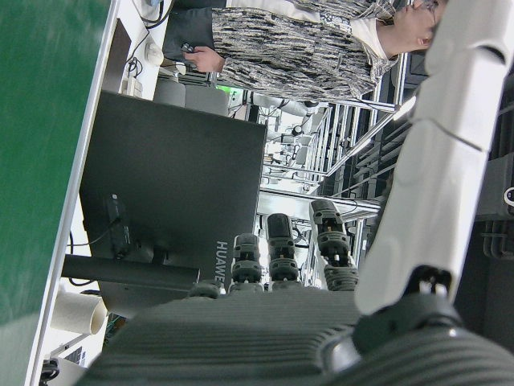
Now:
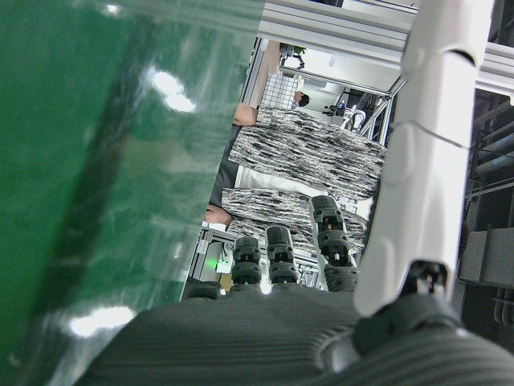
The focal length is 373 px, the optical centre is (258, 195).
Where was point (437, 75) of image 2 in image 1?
moved
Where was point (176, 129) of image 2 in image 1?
out of view
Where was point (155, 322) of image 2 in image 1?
on the gripper
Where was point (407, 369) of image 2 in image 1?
on the gripper
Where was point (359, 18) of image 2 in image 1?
out of view
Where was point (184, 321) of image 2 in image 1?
on the gripper
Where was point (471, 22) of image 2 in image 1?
moved
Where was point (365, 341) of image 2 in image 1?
on the gripper
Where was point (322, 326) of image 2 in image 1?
on the gripper
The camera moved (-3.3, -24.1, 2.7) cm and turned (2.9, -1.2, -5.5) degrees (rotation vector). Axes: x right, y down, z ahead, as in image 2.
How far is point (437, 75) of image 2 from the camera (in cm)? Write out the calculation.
Same point in image 1: it moved, so can't triangulate
Depth ≈ 7.8 cm
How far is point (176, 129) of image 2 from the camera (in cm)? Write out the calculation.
Same point in image 1: out of view, so can't triangulate
Depth ≈ 17.5 cm
